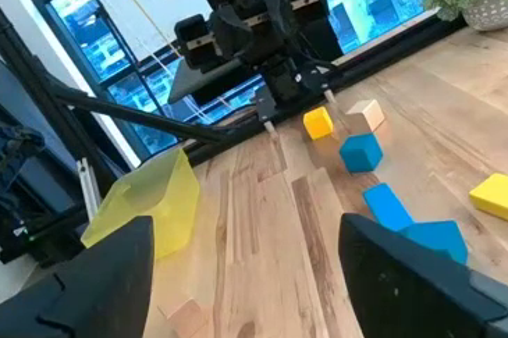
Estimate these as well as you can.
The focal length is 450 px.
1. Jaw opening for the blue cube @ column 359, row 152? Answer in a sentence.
The blue cube @ column 359, row 152 is approximately 40 millimeters in width.
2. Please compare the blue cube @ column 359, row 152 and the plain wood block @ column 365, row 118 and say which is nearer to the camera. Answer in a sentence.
Of the blue cube @ column 359, row 152 and the plain wood block @ column 365, row 118, the camera is closer to the blue cube.
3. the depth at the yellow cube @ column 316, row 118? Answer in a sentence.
The distance between the lens and the yellow cube @ column 316, row 118 is 611 millimeters.
